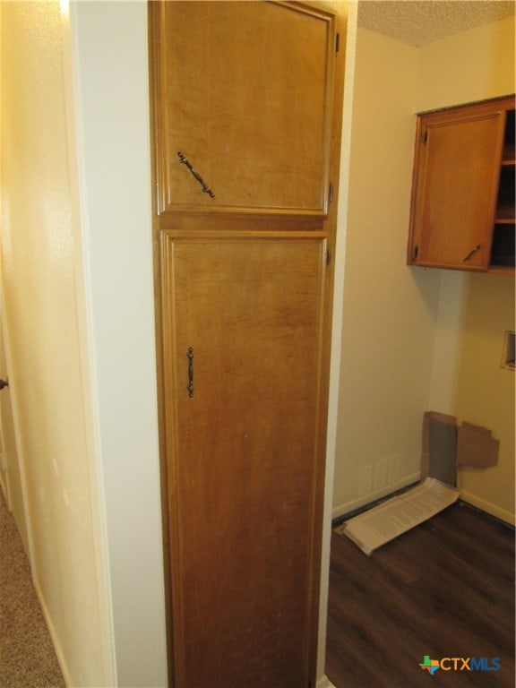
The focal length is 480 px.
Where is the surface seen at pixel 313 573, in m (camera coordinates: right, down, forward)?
(0.17, 0.70, 1.46)

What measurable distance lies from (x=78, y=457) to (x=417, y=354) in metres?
2.32

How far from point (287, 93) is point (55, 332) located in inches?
31.2

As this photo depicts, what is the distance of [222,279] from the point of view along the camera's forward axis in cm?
108

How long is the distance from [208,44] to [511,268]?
76.4 inches

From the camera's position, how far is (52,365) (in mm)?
1268

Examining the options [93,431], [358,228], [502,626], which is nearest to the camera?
[93,431]

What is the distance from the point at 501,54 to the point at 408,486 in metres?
2.46

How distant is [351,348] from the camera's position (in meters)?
2.62

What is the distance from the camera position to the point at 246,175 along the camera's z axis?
1.05 metres

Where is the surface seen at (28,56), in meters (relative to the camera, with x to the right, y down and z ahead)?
(-0.56, -0.71, 1.17)

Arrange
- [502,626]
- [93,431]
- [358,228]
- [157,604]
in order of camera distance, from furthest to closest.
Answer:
[358,228]
[502,626]
[157,604]
[93,431]

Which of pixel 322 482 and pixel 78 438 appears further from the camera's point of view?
pixel 322 482

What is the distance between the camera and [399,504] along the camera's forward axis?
9.38 feet

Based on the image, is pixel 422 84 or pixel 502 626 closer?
pixel 502 626

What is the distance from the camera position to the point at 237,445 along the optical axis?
120 cm

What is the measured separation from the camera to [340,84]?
1176 millimetres

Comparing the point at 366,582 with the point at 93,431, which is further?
the point at 366,582

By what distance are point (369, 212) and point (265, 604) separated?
1.94 m

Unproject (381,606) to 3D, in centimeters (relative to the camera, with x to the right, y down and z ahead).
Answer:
(56, 119, 214)

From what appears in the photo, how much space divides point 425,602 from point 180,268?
200cm

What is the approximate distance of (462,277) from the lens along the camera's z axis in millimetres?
2820

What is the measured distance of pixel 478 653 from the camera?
1.90 metres
